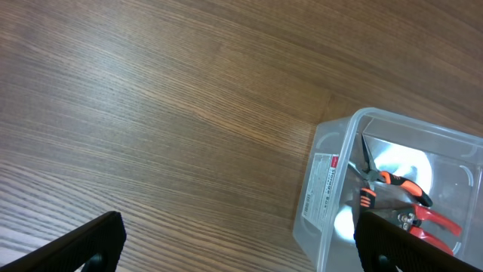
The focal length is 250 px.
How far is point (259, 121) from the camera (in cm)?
32.2
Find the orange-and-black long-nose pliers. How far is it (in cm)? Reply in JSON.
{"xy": [371, 174], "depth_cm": 33.4}
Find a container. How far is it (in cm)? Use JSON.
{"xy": [428, 153], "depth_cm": 36.6}
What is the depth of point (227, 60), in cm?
31.5
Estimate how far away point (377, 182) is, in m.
0.352
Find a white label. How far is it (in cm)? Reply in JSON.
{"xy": [324, 165], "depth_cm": 27.4}
